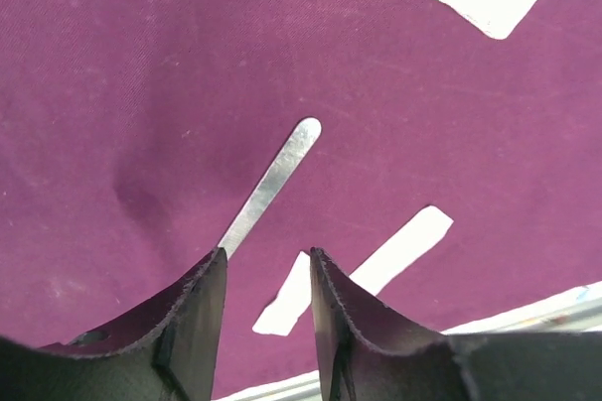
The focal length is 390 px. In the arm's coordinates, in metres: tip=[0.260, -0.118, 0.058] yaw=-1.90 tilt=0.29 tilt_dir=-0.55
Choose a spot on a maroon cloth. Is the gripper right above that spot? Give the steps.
Maroon cloth: at (141, 78)
Where the gripper would land: (266, 188)
Error right in the picture ≈ -0.048 m
Error up in the picture ≈ 0.055 m
Picture right, in the arm's axes = (cos(yaw), sin(yaw)) = (cos(-1.90), sin(-1.90)) = (-0.323, -0.946)
Picture up, in the arm's axes = (-sin(yaw), cos(yaw)) = (0.946, -0.323)
Move = error right · picture right + error up · picture up = -0.048 · (-0.323, -0.946) + 0.055 · (0.946, -0.323) = (0.068, 0.028) m
New position = tip + move = (0.260, -0.118) + (0.068, 0.028) = (0.328, -0.090) m
Length of the move = √(0.068² + 0.028²) = 0.074 m
Lined up (within 0.02 m)? 0.074 ≥ 0.02, so no
